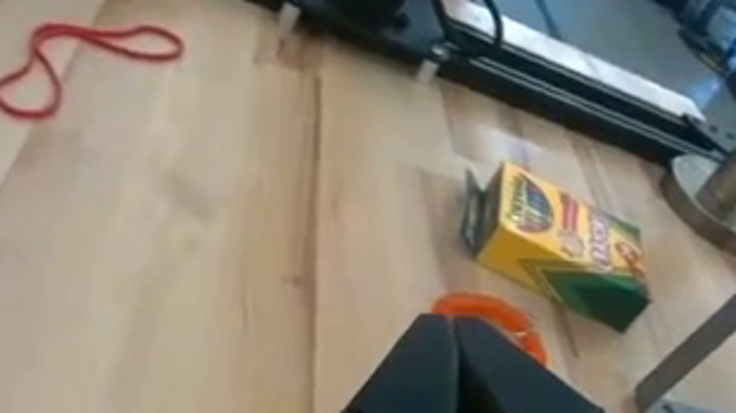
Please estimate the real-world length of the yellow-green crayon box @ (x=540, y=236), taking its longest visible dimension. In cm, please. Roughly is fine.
roughly 11 centimeters

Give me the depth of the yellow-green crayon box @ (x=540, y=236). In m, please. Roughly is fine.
roughly 0.42 meters

